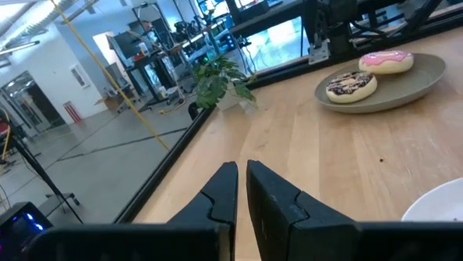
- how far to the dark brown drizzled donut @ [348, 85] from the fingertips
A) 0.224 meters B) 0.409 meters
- B) 0.409 meters
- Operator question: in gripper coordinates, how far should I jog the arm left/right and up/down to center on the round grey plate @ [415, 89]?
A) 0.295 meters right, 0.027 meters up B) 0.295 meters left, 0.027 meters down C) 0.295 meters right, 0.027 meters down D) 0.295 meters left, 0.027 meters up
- C) 0.295 meters right, 0.027 meters down
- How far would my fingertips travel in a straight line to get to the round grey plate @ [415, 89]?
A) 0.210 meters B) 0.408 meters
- B) 0.408 meters
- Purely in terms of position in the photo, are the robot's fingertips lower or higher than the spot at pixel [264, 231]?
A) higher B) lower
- A) higher
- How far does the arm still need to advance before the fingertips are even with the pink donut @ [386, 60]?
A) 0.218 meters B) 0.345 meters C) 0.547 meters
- B) 0.345 meters
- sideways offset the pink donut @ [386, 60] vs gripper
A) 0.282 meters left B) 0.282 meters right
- B) 0.282 meters right
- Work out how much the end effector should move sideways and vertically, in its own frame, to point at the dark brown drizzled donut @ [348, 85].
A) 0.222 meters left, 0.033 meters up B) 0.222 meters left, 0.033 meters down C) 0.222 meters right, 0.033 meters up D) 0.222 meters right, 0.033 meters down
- D) 0.222 meters right, 0.033 meters down
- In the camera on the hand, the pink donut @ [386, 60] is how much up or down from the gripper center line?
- 0.010 meters up.
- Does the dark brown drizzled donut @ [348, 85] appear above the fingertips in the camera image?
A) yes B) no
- A) yes
